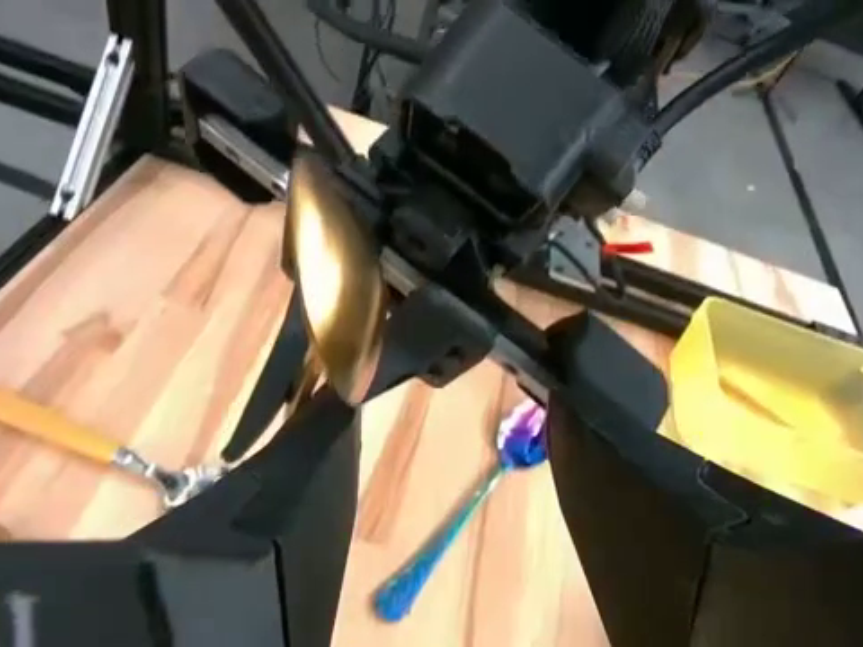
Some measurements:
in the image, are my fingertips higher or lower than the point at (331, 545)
higher
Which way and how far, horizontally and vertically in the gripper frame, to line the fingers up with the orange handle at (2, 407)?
26.2 centimeters to the left; 12.1 centimeters down
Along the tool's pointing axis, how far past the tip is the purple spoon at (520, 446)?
26.4 centimeters
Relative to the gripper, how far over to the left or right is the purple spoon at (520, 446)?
6.6 centimeters to the right
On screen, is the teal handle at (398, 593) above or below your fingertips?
below
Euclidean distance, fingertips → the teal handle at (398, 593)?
27.6 centimeters
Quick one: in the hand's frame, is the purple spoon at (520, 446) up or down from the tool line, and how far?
17.8 centimeters down
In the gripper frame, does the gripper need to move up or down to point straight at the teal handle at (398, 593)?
down
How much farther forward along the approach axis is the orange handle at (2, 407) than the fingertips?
21.8 centimeters
